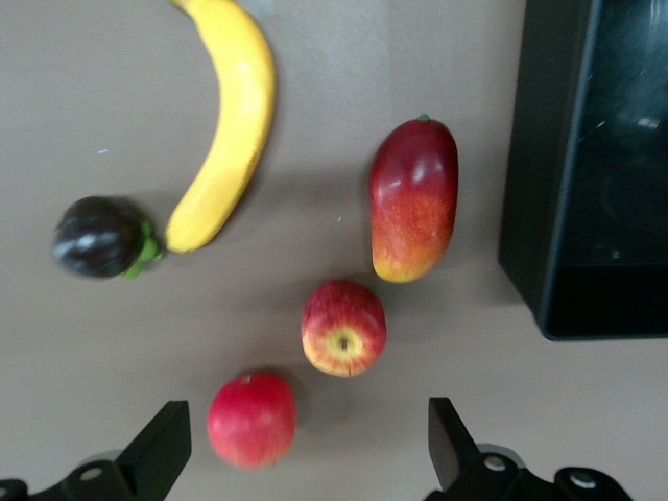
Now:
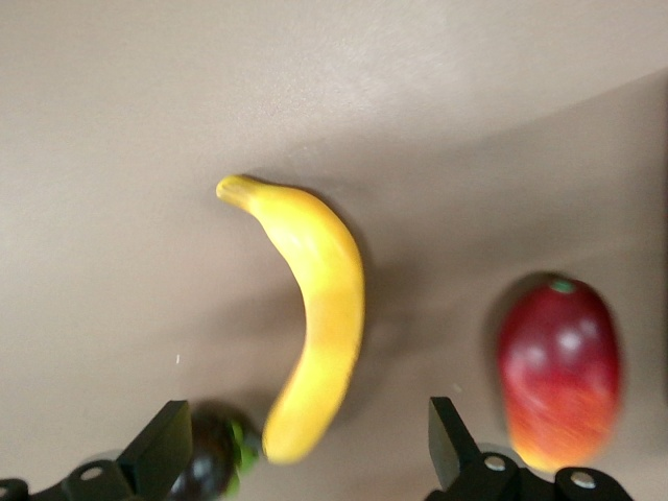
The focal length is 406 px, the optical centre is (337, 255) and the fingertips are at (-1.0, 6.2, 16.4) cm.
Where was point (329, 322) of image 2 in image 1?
[237, 116]
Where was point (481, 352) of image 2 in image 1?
[363, 191]
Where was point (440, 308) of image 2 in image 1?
[336, 142]
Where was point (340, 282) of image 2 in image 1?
[253, 79]
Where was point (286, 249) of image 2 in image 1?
[213, 45]
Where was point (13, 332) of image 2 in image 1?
out of view
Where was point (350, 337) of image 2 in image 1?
[253, 132]
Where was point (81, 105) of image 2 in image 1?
out of view
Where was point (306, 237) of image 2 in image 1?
[231, 35]
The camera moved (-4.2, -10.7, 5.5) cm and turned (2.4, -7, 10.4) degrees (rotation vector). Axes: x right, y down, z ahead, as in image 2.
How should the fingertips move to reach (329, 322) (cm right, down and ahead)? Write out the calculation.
Match in image 1: (237, 116)
Lens distortion: small
Without the rotation = (237, 116) rotated by (-2.4, 7, -10.4) degrees = (268, 153)
Disparity in y = 153 - 322 = -169 px
Pixels from centre = 153 - 255 = -102 px
Depth = (focal length * move down - pixels from centre * move ahead) / disparity = (406 * (-10.7) - (-102) * 5.5) / (-169) = (-4344.2 - (-561)) / (-169) = -3783.2 / (-169) = 22.4 cm
Right of the camera = (x - centre x) * depth / focal length = (329 - 337) * 22.4 / 406 = -0.4 cm
Down from the camera = (y - centre y) * depth / focal length = (322 - 255) * 22.4 / 406 = 3.7 cm
Offset = (right, down, depth) - fingertips = (-0.4, 3.7, 22.4) - (-1.0, 6.2, 16.4) = (0.6, -2.5, 6.0) cm
Is that point where the fingertips would close? no
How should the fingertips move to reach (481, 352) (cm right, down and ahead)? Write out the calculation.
Match in image 1: (363, 191)
Lens distortion: small
Without the rotation = (363, 191) rotated by (-2.4, 7, -10.4) degrees = (402, 199)
Disparity in y = 199 - 352 = -153 px
Pixels from centre = 199 - 255 = -56 px
Depth = (focal length * move down - pixels from centre * move ahead) / disparity = (406 * (-10.7) - (-56) * 5.5) / (-153) = (-4344.2 - (-308)) / (-153) = -4036.2 / (-153) = 26.4 cm
Right of the camera = (x - centre x) * depth / focal length = (481 - 337) * 26.4 / 406 = 9.4 cm
Down from the camera = (y - centre y) * depth / focal length = (352 - 255) * 26.4 / 406 = 6.3 cm
Offset = (right, down, depth) - fingertips = (9.4, 6.3, 26.4) - (-1.0, 6.2, 16.4) = (10.4, 0.1, 10.0) cm
Is that point where the fingertips would close? no
